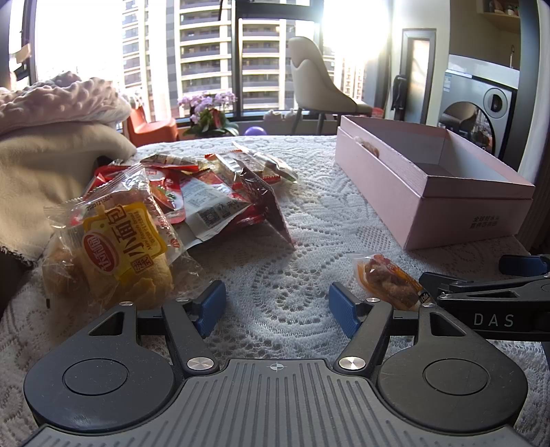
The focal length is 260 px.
1. How far away does the pink open box at (437, 193) sit from the point where this was shot, in centimetres? Digits only.
16.7
2. Tell me the distance from the camera to the chair at (320, 89). Measure in centimetres. Digits only.
145.5
3. How far off is the yellow label at (117, 254) from whoever took this picture, in centimetres? Digits only.
12.6
